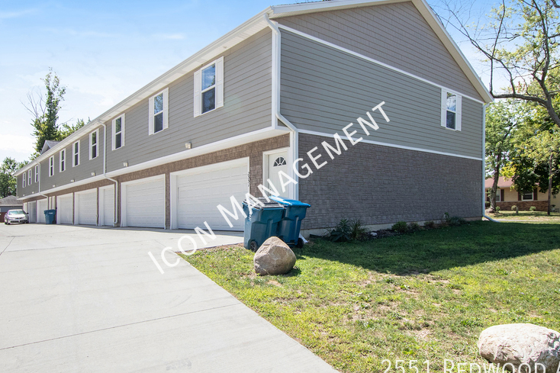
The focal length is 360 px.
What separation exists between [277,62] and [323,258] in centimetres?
452

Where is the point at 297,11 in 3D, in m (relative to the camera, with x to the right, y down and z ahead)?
(0.43, -4.21, 8.78)

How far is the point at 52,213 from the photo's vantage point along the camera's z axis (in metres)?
25.9

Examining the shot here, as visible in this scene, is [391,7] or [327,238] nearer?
[327,238]

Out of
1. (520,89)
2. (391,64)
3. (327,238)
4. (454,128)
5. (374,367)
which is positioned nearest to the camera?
(374,367)

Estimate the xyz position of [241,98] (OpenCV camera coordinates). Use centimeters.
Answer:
(-100, -228, 936)

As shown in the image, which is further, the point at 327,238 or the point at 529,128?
the point at 529,128

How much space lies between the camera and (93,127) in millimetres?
18374

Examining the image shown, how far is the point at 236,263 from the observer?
6.25m

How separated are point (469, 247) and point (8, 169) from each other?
82.0 metres

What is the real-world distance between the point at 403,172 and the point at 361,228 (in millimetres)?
2810

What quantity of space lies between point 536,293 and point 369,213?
5654 mm

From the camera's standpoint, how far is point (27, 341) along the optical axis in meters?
3.31

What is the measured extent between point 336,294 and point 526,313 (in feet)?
6.82

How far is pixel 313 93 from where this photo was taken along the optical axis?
918 cm

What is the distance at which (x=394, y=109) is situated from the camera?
37.2ft

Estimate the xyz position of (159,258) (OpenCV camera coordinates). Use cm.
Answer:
(-220, 130, 655)

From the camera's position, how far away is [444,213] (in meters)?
12.9

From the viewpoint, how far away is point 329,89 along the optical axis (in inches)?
376

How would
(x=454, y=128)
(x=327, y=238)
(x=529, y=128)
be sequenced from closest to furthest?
(x=327, y=238) → (x=454, y=128) → (x=529, y=128)

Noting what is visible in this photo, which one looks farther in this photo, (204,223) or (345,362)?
(204,223)

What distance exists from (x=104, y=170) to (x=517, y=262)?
16932 millimetres

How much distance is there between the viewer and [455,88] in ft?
44.9
